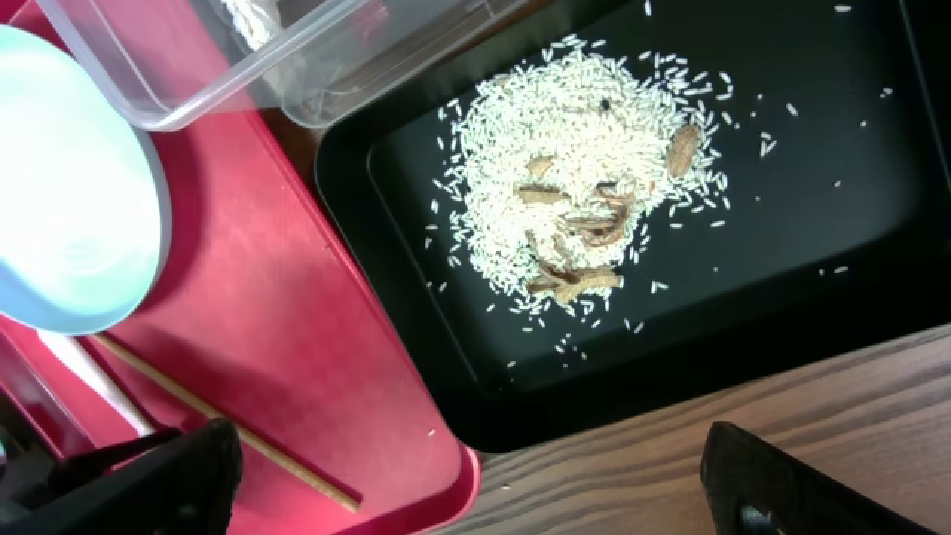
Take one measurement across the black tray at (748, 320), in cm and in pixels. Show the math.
Actual size ≈ 26.3 cm
Opposite edges: (366, 275), (930, 109)
Size in the image = √((930 − 366)² + (275 − 109)²) = 588 px
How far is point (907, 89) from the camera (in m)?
0.205
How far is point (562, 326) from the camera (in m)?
0.266
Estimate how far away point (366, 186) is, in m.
0.258
